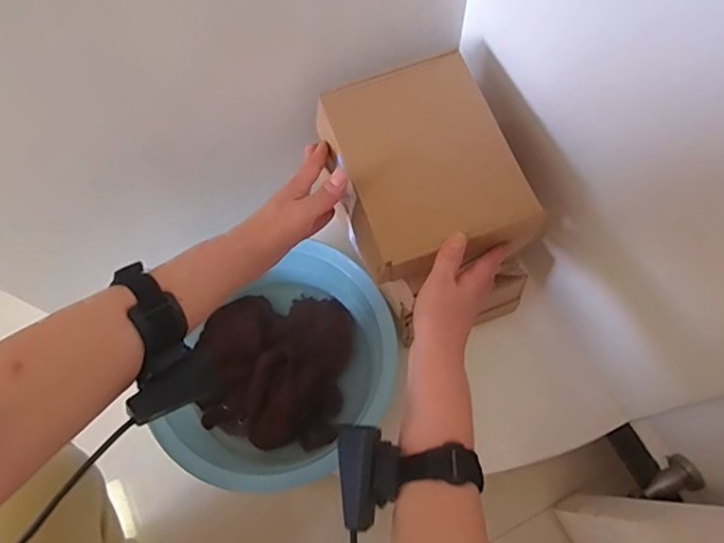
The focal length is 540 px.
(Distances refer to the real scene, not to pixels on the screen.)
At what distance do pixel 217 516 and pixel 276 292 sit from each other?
13.95 inches

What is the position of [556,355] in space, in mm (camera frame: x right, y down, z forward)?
(241, 104, 672)

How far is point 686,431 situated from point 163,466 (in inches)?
27.55

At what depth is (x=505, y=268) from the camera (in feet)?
2.085

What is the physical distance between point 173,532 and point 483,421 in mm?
480

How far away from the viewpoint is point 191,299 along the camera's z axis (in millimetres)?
417

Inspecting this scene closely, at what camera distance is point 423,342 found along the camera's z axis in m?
0.425

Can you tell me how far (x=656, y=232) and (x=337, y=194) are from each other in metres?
0.308

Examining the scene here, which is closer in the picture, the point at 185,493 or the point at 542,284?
the point at 542,284

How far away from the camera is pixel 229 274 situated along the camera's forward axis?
43.9cm

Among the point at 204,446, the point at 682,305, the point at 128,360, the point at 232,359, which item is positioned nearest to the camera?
the point at 128,360

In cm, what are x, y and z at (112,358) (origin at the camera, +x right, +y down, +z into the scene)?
(-16.7, 5.8, 36.5)

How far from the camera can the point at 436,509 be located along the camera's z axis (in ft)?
1.144

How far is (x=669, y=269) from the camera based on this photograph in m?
0.505

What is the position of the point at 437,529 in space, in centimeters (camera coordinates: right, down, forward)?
(4.8, 16.1, 34.0)

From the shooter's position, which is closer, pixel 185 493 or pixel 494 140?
pixel 494 140

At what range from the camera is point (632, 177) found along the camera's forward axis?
542 mm

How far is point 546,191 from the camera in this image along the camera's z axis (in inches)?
23.75

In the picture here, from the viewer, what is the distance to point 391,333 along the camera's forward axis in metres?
0.593

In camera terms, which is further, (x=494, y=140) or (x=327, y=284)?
(x=327, y=284)

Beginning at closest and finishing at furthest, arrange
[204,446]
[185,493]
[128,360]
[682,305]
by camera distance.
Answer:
[128,360], [682,305], [204,446], [185,493]

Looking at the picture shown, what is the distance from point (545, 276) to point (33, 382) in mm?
573

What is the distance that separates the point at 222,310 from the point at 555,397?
0.432m
